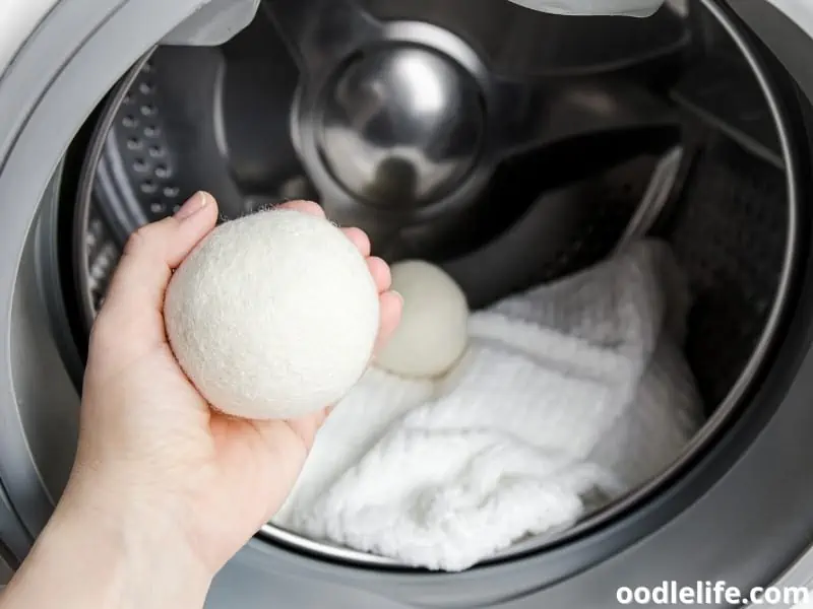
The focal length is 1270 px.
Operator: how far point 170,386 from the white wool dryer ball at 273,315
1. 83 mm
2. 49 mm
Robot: 2. 49 mm
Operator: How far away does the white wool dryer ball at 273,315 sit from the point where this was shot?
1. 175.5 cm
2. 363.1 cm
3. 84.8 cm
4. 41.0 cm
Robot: 4. 41.0 cm
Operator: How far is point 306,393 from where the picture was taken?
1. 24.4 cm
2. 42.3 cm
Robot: 2. 42.3 cm
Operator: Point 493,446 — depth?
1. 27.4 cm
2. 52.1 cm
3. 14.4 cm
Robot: 2. 52.1 cm
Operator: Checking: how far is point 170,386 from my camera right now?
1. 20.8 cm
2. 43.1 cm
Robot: 2. 43.1 cm
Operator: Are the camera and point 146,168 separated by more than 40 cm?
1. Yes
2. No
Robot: 1. Yes
